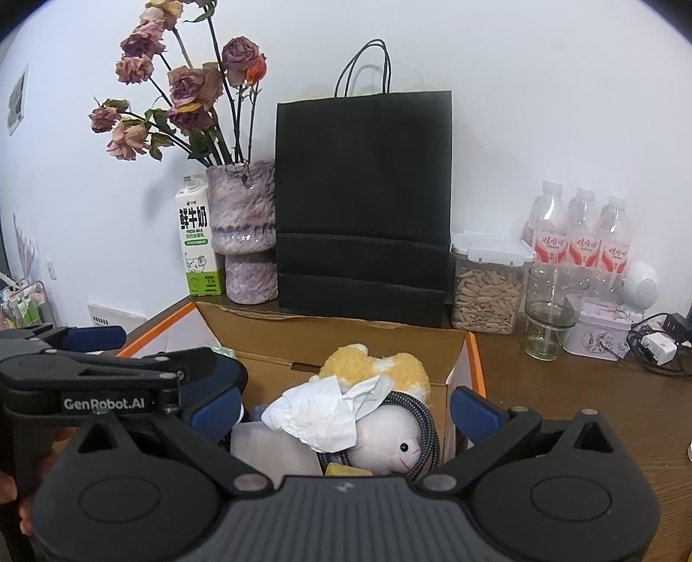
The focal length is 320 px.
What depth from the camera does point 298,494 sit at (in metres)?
0.052

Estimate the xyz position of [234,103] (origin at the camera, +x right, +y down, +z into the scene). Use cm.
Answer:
(-15.8, -29.2, 36.0)

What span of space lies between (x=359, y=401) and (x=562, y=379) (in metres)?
0.277

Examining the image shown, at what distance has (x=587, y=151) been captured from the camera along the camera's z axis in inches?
13.91

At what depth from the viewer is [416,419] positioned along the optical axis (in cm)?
22.8

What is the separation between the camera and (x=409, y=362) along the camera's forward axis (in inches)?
10.93

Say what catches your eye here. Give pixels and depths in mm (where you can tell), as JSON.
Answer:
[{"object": "white plush", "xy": [388, 440], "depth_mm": 221}, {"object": "crumpled tissue", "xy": [320, 412], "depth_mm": 213}, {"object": "braided cable", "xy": [414, 414]}, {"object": "tin", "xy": [601, 335], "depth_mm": 344}, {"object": "yellow plush", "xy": [371, 367], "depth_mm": 281}, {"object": "glass cup", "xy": [549, 320]}]

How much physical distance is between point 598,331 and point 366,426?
1.178ft

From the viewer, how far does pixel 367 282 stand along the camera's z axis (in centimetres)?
45.2

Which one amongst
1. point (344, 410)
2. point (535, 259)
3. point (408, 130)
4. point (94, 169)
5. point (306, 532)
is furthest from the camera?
point (94, 169)

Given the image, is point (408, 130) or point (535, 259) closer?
point (408, 130)

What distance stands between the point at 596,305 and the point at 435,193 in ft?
0.960

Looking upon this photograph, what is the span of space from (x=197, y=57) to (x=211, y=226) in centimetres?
40.7

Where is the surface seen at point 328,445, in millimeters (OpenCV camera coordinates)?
(-12, 90, 204)

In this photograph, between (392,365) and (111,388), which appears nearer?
(111,388)

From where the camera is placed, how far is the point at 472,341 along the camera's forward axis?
0.920ft

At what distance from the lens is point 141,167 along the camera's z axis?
0.631m

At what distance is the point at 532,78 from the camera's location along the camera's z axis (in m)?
0.336
